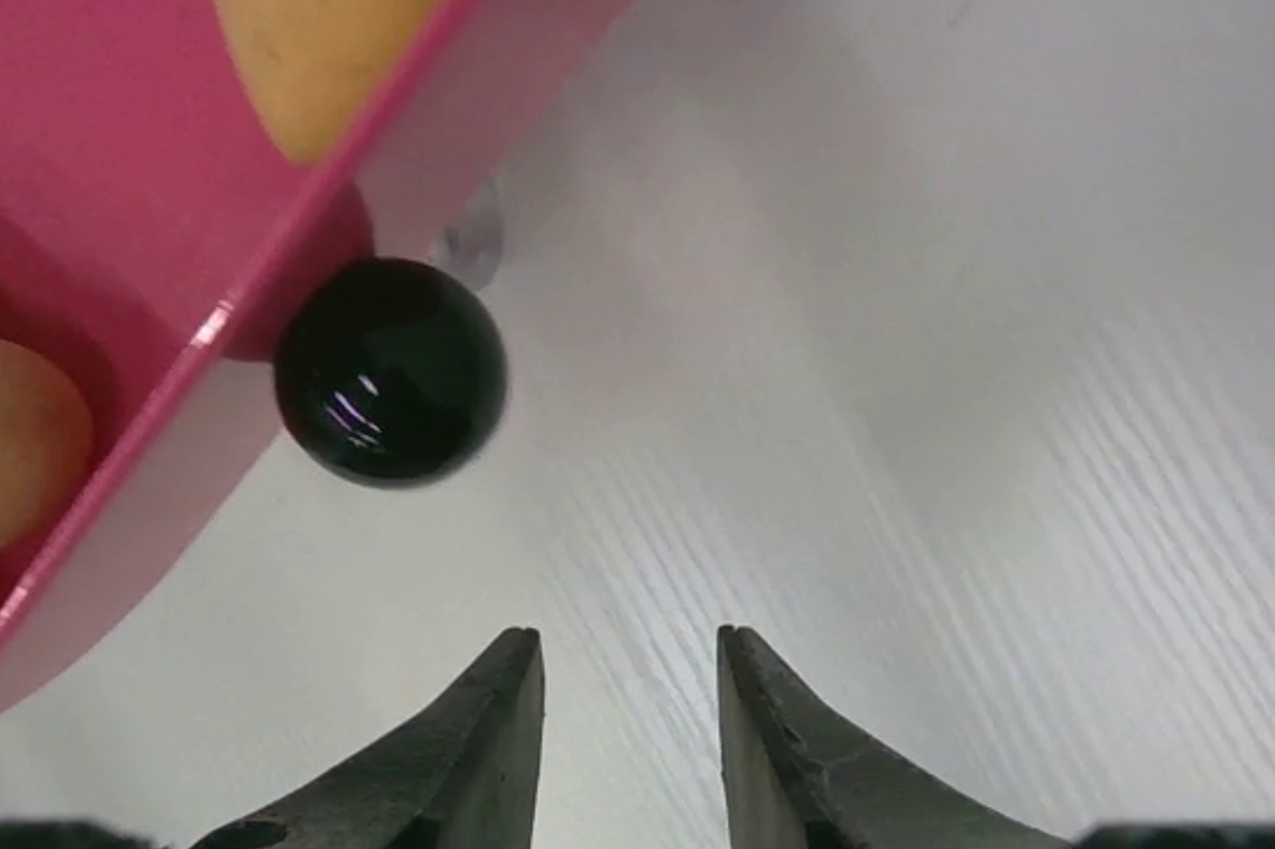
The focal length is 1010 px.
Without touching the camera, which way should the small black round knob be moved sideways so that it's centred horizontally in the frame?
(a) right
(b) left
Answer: a
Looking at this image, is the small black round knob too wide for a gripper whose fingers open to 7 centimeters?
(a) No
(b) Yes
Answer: a
